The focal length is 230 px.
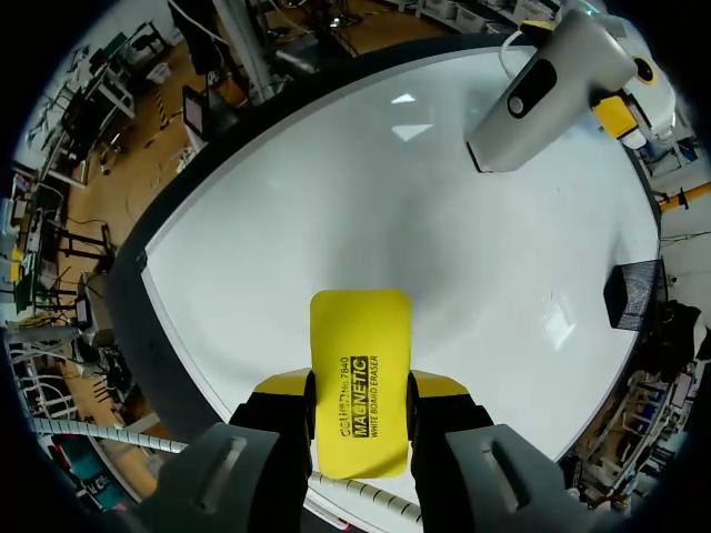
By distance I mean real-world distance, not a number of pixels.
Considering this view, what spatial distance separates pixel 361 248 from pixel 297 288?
0.061 m

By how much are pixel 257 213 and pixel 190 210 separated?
86 mm

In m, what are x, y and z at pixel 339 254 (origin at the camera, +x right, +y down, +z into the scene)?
(-0.018, -0.014, 0.188)

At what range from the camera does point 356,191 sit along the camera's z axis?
0.192 m

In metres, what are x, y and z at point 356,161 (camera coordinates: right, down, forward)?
(-0.005, -0.099, 0.194)

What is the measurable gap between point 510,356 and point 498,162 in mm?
182

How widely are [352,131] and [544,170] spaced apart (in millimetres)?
229

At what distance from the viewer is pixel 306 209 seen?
190mm

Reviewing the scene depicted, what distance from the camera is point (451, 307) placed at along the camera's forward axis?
0.185 meters

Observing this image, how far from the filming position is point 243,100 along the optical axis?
941 millimetres

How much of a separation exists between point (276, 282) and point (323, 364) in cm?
10.9

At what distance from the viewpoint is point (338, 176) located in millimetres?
193

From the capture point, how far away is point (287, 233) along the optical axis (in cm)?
18.9

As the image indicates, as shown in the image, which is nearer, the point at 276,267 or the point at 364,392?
the point at 364,392

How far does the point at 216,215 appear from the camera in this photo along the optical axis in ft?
0.623

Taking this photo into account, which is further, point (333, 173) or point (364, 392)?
point (333, 173)

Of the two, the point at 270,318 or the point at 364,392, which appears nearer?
the point at 364,392

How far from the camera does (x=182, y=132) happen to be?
0.804 m

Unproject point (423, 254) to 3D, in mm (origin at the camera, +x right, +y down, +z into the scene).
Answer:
(51, -14, 188)

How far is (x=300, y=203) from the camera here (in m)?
0.191

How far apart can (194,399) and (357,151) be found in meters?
0.301
